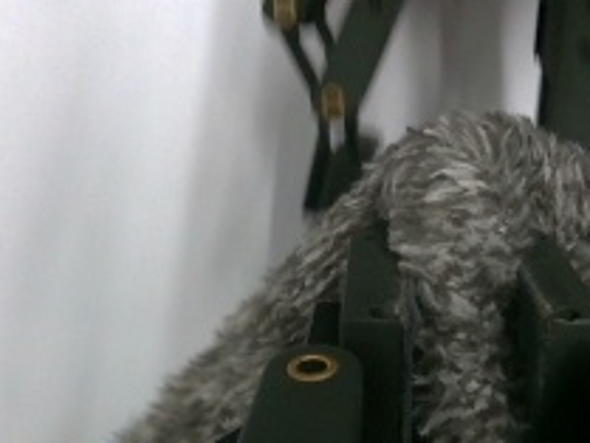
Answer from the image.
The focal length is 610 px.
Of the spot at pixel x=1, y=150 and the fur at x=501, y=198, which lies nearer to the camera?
The fur at x=501, y=198.
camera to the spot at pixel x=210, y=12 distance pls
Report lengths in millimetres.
218 mm.
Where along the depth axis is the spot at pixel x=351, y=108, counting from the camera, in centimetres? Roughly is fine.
14 cm.
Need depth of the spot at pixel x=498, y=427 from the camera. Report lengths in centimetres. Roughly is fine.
7 cm.
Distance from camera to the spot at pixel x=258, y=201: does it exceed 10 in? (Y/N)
N.
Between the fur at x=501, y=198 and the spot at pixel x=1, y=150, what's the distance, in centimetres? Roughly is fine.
17 cm.
